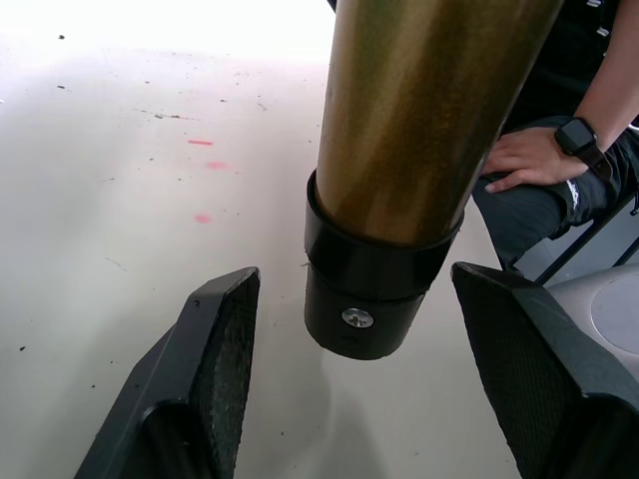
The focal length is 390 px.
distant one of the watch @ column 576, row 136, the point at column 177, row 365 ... the watch @ column 576, row 136
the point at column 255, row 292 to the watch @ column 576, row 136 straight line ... 651 millimetres
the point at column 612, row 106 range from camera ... 565 millimetres
